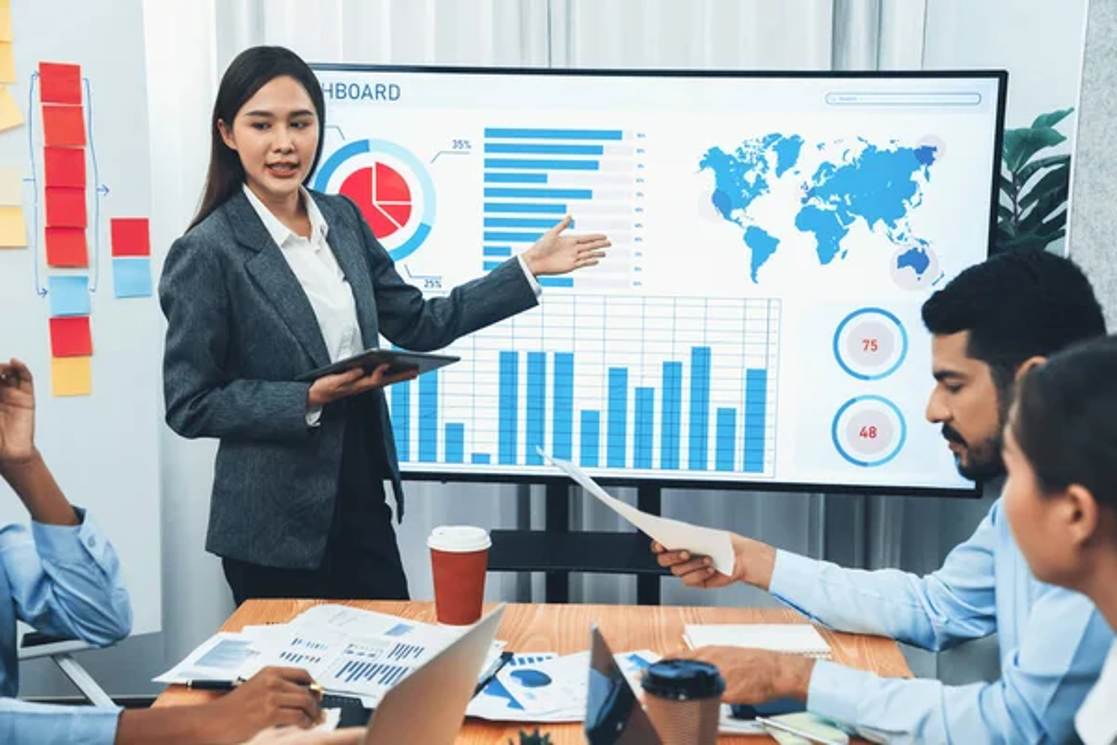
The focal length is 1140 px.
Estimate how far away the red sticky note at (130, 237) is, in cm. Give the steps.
Opposite edges: (110, 236), (150, 236)
Real span ≈ 9.1 cm
Span in the image = 150 - 110 = 40 px
Depth = focal length * real span / span in the image = 1140 * 9.1 / 40 = 259.4 cm
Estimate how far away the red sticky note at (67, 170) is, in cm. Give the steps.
Opposite edges: (44, 166), (86, 166)
Real span ≈ 9.3 cm
Span in the image = 86 - 44 = 42 px
Depth = focal length * real span / span in the image = 1140 * 9.3 / 42 = 252.4 cm
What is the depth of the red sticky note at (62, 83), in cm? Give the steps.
Opposite edges: (39, 82), (82, 82)
Real span ≈ 9.4 cm
Span in the image = 82 - 39 = 43 px
Depth = focal length * real span / span in the image = 1140 * 9.4 / 43 = 249.2 cm
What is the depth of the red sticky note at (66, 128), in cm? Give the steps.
Opposite edges: (43, 126), (85, 126)
Real span ≈ 9.3 cm
Span in the image = 85 - 43 = 42 px
Depth = focal length * real span / span in the image = 1140 * 9.3 / 42 = 252.4 cm
